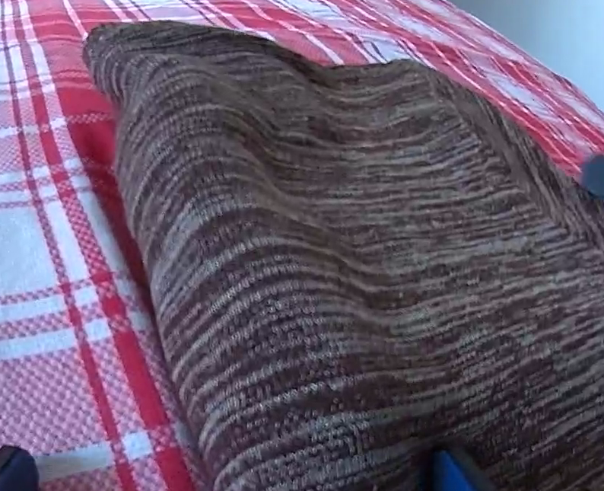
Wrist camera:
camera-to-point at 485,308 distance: 5.5 inches
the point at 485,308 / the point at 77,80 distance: 9.5 inches
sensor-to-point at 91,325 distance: 5.1 inches
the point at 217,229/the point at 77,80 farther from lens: the point at 77,80
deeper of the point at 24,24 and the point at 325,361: the point at 24,24
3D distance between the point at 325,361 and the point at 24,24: 14.5 inches
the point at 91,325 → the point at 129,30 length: 5.2 inches
